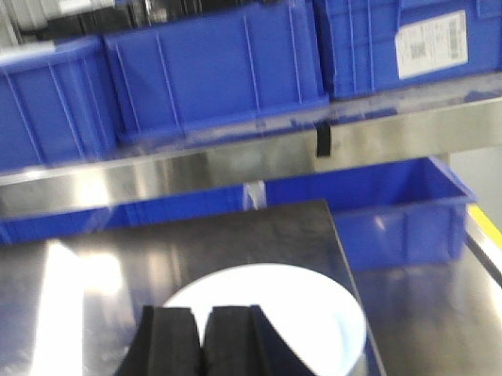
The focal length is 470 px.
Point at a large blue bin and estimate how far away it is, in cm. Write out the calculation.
Position in the image: (242, 63)
Opposite edges: (117, 89), (316, 48)
Size in the image = sqrt((316 - 117)^2 + (89 - 48)^2) = 203 px
True size ≈ 30.7 cm
Distance from the camera = focal length * true size / size in the image = 470 * 30.7 / 203 = 71.1 cm
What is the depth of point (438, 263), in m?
1.159
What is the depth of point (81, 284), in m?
0.569
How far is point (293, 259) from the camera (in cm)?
52.2
